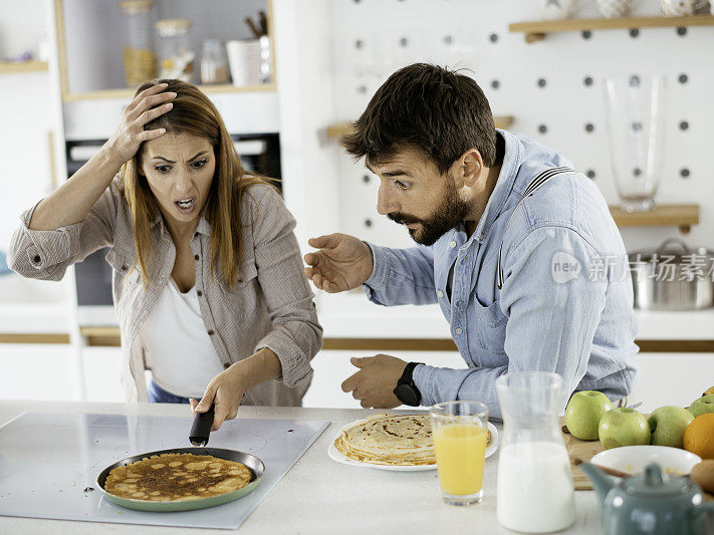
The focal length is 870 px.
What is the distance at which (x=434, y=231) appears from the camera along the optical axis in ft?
5.63

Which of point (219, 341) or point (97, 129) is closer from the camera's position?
point (219, 341)

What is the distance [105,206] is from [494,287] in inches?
38.7

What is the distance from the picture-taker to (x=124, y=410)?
185cm

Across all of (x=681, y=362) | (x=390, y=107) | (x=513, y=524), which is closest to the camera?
(x=513, y=524)

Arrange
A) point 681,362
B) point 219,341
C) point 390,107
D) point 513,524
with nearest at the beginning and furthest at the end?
point 513,524, point 390,107, point 219,341, point 681,362

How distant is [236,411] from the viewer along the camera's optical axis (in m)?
1.68

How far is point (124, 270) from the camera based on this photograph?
82.6 inches

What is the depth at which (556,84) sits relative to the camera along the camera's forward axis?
10.7ft

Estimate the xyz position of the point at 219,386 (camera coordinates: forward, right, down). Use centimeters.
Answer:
(167, -26, 23)

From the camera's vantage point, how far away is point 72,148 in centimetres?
328

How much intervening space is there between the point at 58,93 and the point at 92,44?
0.79 ft

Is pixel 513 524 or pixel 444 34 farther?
pixel 444 34

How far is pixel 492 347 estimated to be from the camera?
1.75 meters

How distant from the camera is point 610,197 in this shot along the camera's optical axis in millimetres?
3271

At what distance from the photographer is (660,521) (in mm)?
993

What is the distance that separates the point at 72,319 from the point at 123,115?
1607mm

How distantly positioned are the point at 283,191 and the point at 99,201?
1.09 metres

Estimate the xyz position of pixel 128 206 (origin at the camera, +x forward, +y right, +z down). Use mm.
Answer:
(2102, -550, -147)

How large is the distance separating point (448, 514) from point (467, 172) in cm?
69

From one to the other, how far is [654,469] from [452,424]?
0.34 m

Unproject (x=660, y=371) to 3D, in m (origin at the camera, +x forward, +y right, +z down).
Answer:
(2.88, 1.01, 0.35)

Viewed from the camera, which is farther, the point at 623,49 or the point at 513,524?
the point at 623,49
